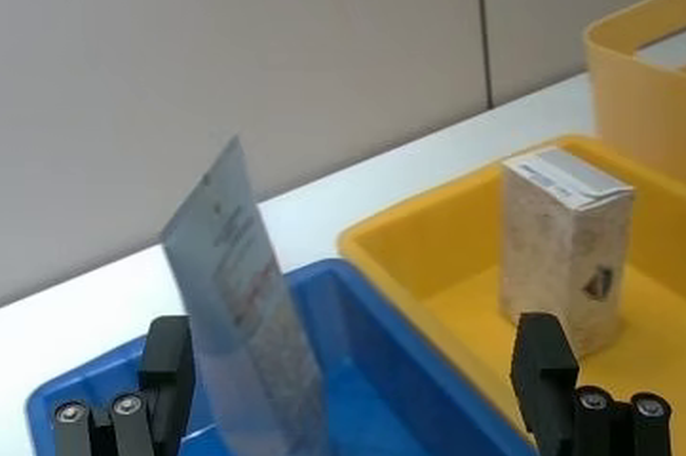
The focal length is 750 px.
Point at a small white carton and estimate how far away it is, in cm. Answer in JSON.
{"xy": [563, 208], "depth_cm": 33.8}
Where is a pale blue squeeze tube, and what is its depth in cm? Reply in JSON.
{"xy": [259, 371], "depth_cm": 29.2}
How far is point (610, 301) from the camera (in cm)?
37.3
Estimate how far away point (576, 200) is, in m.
0.34
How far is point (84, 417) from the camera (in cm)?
15.2
